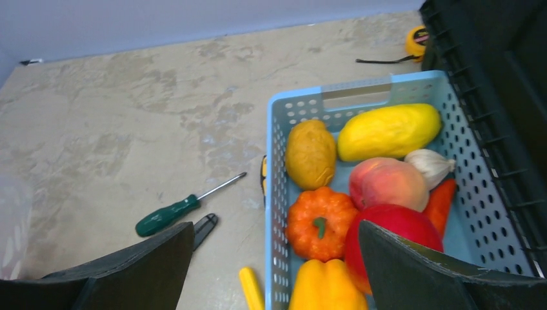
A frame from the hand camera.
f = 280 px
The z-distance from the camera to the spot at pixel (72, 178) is 45.3 cm.
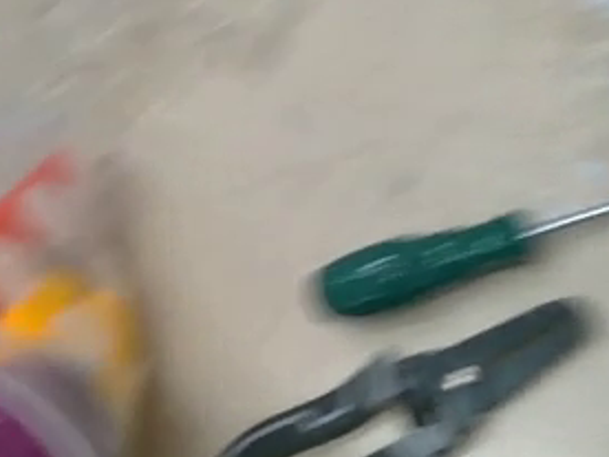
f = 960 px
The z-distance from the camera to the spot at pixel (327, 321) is 39.6 cm.
